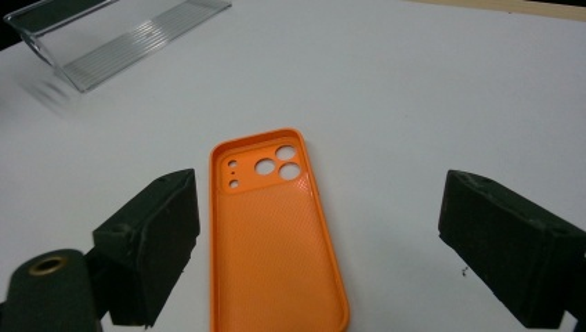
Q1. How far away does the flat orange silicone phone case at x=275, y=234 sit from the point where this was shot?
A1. 198mm

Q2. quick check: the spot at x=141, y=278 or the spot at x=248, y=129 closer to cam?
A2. the spot at x=141, y=278

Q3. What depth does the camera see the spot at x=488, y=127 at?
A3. 231mm

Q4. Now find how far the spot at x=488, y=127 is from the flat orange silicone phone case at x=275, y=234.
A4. 182mm

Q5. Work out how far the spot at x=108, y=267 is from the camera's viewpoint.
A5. 62mm

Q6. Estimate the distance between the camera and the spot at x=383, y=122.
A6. 251mm

